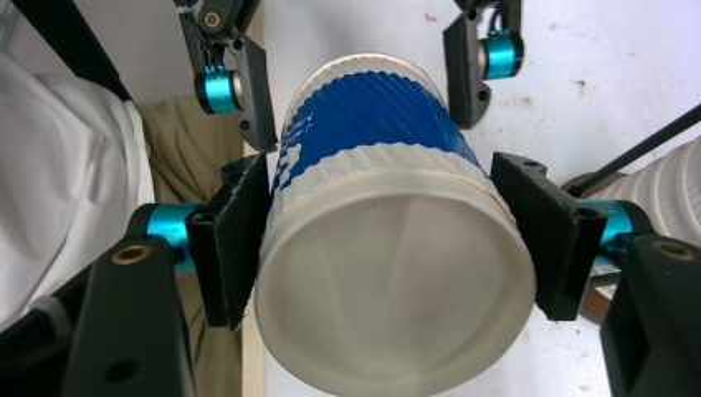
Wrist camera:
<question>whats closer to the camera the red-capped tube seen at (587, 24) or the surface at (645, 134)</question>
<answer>No red-capped tube in this image.</answer>
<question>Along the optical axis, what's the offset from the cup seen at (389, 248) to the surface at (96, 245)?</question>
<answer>20.2 cm.</answer>
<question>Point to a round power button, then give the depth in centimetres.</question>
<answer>Round power button not found.</answer>
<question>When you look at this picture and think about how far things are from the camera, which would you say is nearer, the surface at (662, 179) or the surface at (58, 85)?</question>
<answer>The surface at (662, 179).</answer>
